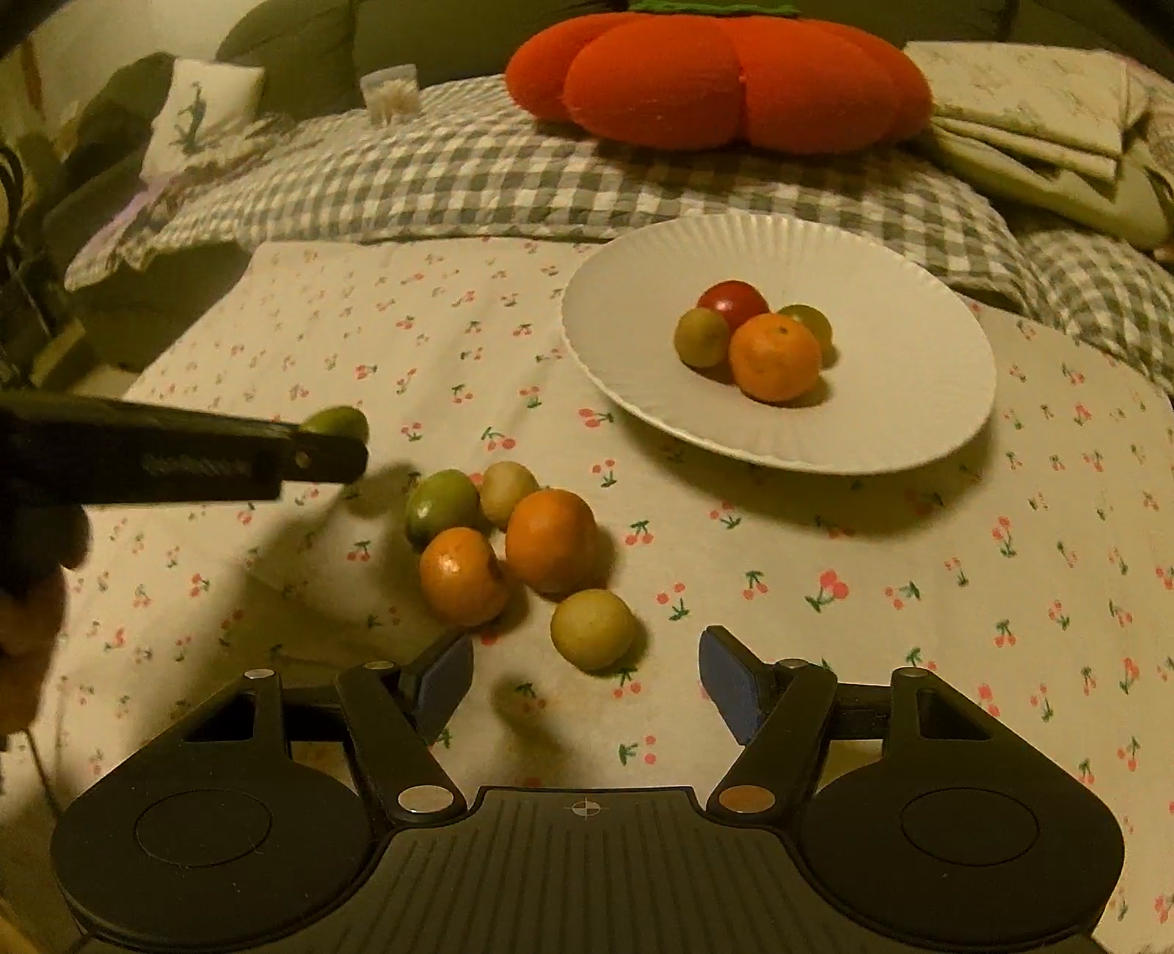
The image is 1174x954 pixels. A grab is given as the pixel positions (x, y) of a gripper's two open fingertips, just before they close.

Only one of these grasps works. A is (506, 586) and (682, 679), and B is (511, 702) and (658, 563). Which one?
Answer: B

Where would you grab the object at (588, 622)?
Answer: [[525, 655], [663, 620]]

